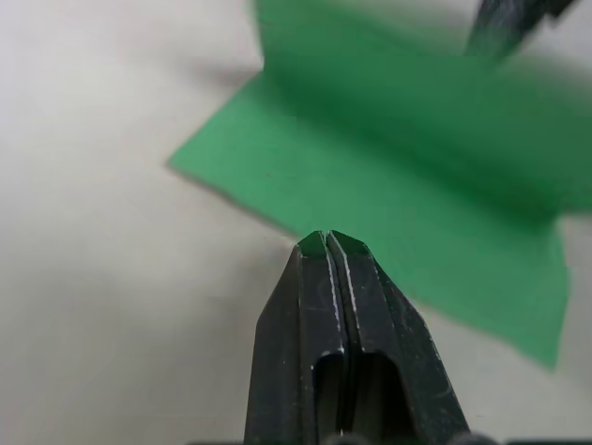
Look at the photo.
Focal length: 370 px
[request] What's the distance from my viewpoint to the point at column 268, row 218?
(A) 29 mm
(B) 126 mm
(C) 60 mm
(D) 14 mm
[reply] B
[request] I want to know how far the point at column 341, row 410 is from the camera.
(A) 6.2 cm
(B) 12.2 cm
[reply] A
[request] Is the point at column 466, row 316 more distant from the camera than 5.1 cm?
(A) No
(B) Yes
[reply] B
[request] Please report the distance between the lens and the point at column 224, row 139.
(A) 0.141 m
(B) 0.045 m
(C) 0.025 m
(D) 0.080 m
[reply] A
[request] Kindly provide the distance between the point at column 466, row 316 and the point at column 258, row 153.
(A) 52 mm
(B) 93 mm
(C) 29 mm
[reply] B
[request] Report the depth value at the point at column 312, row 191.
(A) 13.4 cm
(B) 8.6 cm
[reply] A
